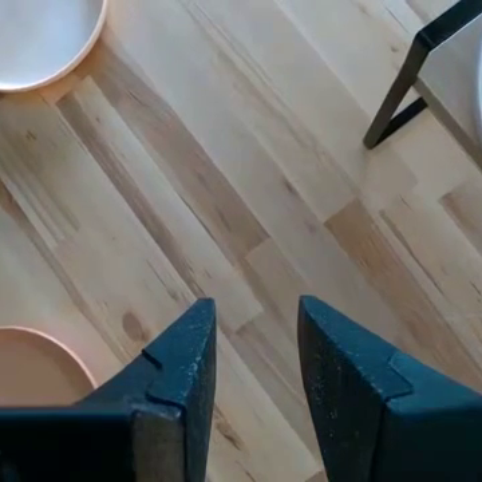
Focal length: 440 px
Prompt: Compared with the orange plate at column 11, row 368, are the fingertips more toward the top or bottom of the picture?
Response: Top

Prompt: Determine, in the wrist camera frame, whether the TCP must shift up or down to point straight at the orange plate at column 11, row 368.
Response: Down

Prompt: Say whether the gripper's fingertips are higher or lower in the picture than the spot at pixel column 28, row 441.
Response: Higher

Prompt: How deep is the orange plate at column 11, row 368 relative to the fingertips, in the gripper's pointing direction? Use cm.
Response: 25.4 cm

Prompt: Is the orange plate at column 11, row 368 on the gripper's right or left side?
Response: Left

